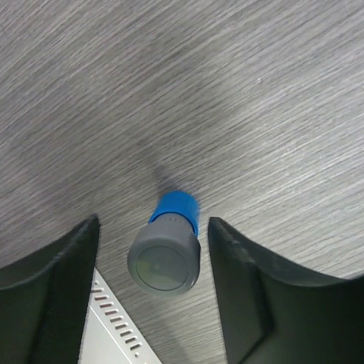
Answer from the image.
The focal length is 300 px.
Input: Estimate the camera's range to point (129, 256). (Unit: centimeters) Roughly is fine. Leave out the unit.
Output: 13
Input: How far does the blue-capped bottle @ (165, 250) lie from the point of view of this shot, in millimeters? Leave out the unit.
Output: 125
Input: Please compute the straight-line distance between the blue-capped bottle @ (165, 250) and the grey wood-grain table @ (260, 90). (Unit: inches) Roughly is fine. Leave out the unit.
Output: 4
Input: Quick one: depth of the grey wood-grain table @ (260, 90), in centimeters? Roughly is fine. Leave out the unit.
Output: 16
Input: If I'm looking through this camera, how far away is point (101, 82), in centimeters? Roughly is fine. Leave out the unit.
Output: 17
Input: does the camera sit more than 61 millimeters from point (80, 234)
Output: Yes
